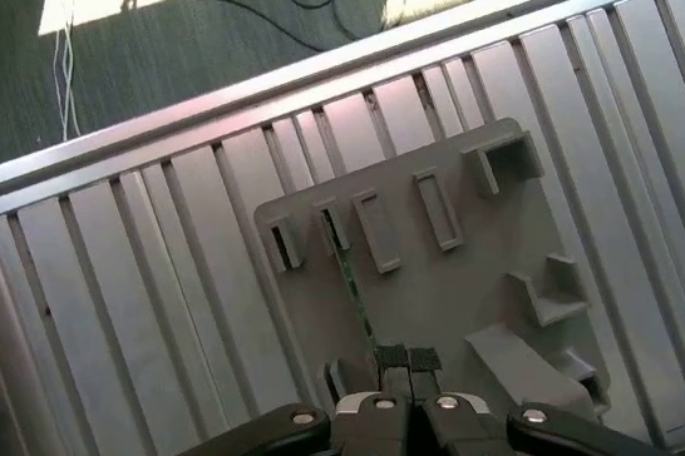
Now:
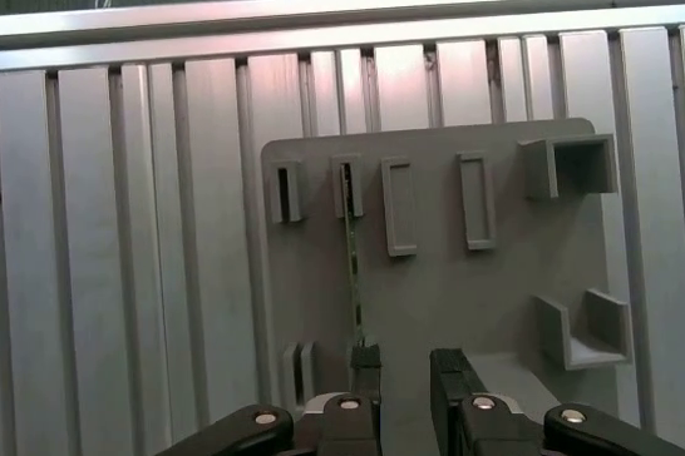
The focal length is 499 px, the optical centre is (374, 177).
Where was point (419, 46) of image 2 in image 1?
[359, 94]
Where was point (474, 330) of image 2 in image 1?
[465, 313]
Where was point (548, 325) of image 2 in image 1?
[521, 294]
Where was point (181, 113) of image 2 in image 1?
[179, 201]
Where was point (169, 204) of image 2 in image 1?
[190, 279]
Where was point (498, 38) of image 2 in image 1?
[421, 70]
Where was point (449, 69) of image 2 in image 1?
[389, 106]
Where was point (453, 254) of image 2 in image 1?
[432, 257]
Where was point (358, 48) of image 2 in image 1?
[309, 109]
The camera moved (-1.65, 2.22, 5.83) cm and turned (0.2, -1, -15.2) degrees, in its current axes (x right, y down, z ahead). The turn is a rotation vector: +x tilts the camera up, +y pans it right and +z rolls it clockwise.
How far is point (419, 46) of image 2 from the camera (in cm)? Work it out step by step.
Same point in image 1: (359, 94)
Lens distortion: small
Corrected for the turn = (359, 94) rotated by (-0.2, 1, 15.2) degrees = (390, 96)
Parallax in y = 96 - 46 = 50 px
Pixels from centre = 96 - 177 = -81 px
Depth = (focal length * move down - pixels from centre * move ahead) / parallax = (499 * 2.22 - (-81) * 5.83) / 50 = (1107.78 - (-472.23)) / 50 = 1580.01 / 50 = 31.6 cm
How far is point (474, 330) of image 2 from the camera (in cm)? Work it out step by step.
Same point in image 1: (465, 313)
Lens distortion: small
Corrected for the turn = (465, 313) rotated by (-0.2, 1, 15.2) degrees = (435, 336)
Parallax in x = 435 - 474 = -39 px
Pixels from centre = 435 - 374 = 61 px
Depth = (focal length * move right - pixels from centre * move ahead) / parallax = (499 * (-1.65) - 61 * 5.83) / (-39) = (-823.35 - 355.63) / (-39) = -1178.98 / (-39) = 30.2 cm
